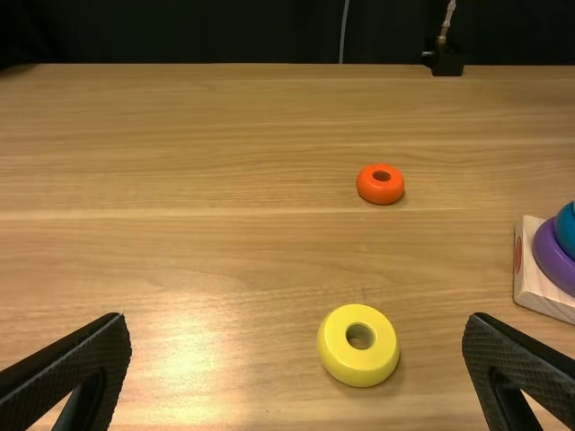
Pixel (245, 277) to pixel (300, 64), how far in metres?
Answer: The distance separating pixel (245, 277) and pixel (300, 64) is roughly 0.430 metres.
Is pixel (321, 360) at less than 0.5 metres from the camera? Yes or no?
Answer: yes
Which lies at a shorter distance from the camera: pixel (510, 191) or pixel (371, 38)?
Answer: Between pixel (510, 191) and pixel (371, 38), the one closer to the camera is pixel (510, 191).
